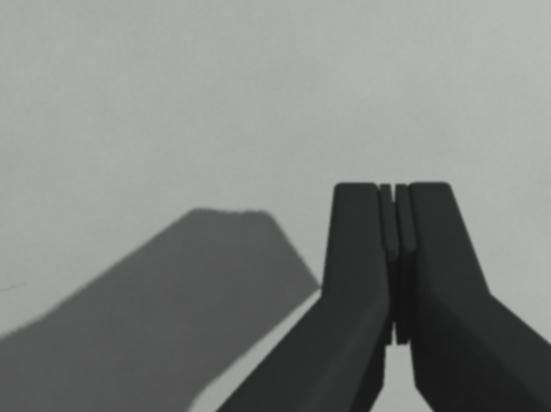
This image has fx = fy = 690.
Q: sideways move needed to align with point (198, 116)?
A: 4 cm left.
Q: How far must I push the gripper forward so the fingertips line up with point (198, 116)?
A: About 2 cm.
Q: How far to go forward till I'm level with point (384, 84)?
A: About 3 cm.
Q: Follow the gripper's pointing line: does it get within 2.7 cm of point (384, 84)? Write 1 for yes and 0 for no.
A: 1
